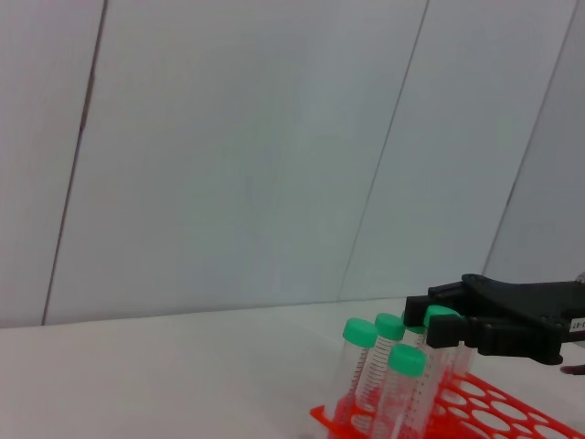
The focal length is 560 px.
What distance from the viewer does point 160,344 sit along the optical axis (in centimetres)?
51.6

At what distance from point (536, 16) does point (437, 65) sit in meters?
0.222

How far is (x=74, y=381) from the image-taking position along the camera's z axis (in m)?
0.426

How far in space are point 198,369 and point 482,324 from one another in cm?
25.6

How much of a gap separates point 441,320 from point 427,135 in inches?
18.14

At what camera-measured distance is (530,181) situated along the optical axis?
0.939 meters

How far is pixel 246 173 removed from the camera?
59.1 centimetres

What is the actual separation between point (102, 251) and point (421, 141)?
1.467 ft

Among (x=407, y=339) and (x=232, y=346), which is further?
(x=232, y=346)

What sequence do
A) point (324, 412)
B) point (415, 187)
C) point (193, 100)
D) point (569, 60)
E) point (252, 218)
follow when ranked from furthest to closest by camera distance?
1. point (569, 60)
2. point (415, 187)
3. point (252, 218)
4. point (193, 100)
5. point (324, 412)

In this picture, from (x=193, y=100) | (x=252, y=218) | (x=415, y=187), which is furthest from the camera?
(x=415, y=187)

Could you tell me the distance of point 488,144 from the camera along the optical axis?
861mm

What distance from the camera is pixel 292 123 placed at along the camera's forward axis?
60.6cm

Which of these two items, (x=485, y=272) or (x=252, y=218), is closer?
(x=252, y=218)

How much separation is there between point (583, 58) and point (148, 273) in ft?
2.500

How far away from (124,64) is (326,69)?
0.229 m

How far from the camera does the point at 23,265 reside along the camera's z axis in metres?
0.482

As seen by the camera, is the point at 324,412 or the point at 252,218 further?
the point at 252,218

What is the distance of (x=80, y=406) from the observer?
39.9 centimetres

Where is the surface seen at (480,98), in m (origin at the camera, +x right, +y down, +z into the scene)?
(0.278, -0.178, 0.806)

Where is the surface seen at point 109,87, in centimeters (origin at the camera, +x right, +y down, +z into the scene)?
(-15.0, -11.4, 47.4)

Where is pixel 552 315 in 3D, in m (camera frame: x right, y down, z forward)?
(0.163, 0.058, 0.345)

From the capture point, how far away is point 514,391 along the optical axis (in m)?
0.630
